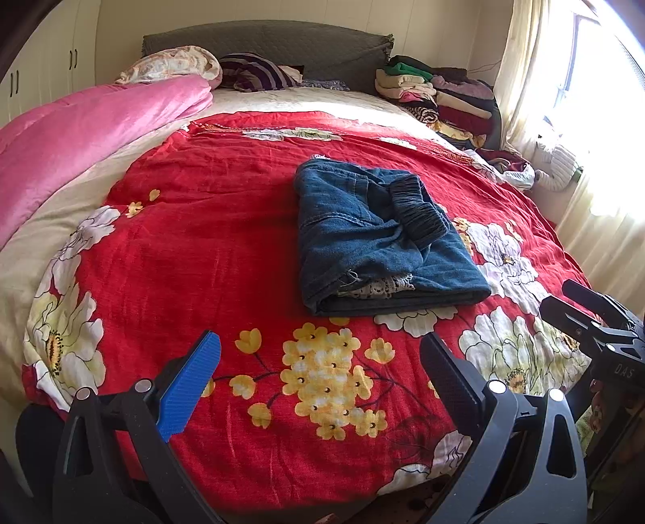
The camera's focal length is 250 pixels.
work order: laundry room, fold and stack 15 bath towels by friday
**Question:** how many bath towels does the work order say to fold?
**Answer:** 15 bath towels

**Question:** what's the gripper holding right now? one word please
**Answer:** nothing

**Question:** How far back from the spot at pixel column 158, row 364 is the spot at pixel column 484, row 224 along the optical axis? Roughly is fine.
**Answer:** 18 cm.

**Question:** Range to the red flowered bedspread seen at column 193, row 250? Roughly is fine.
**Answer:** 21 cm.

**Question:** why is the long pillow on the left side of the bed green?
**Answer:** it's not green, it's pink

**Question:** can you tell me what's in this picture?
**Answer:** a folded pair of jeans lies on a bed with a red floral cover, with pillows at the headboard, a stack of folded clothes in the far corner, and black gripper arms in the foreground.

